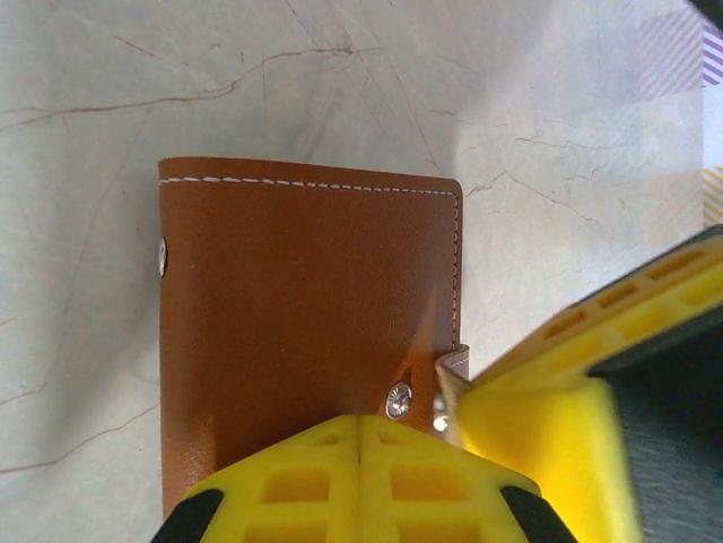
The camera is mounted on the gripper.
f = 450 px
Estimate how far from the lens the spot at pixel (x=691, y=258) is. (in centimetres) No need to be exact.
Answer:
roughly 9 centimetres
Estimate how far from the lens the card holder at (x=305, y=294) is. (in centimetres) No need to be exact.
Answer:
roughly 8 centimetres
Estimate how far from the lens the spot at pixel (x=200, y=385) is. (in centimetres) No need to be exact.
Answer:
roughly 7 centimetres
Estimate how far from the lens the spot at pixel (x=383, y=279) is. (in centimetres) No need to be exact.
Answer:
roughly 10 centimetres
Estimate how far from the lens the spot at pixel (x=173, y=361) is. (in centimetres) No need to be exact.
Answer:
roughly 7 centimetres
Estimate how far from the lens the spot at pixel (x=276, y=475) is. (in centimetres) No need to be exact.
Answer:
roughly 7 centimetres
